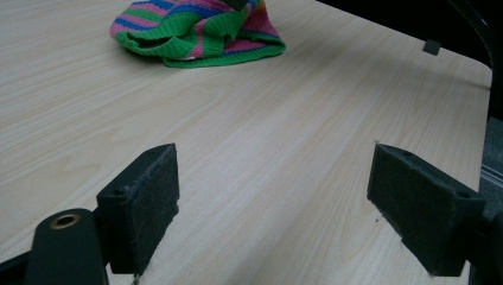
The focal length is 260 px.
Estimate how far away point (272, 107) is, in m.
0.25
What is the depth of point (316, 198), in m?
0.19
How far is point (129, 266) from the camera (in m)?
0.07
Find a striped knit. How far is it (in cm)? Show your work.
Location: (191, 32)
Endpoints: (110, 33), (277, 33)
Span in pixels = 277 - 110 = 167 px
Real span ≈ 19.0 cm
Distance from the camera = focal length * real span / span in pixels = 260 * 19.0 / 167 = 29.6 cm
